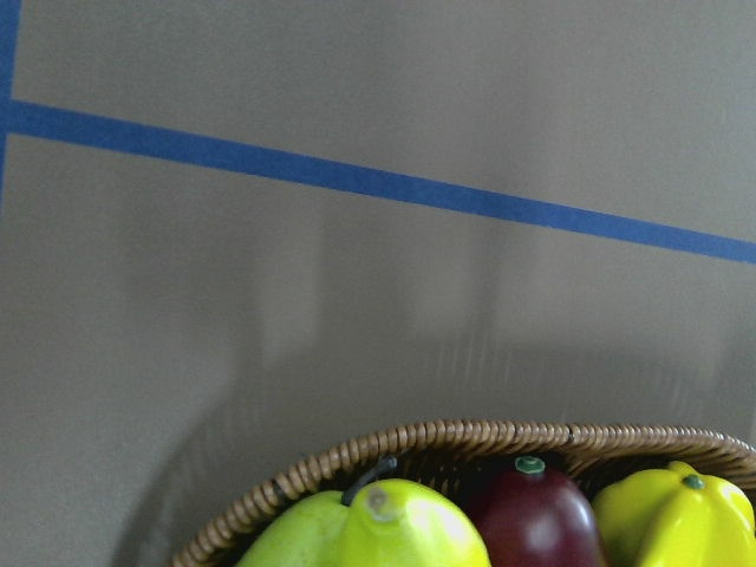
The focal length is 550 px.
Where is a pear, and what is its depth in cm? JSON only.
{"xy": [403, 525], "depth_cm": 12.2}
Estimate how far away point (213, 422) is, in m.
0.19
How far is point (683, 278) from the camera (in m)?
0.25
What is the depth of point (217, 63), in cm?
18.0
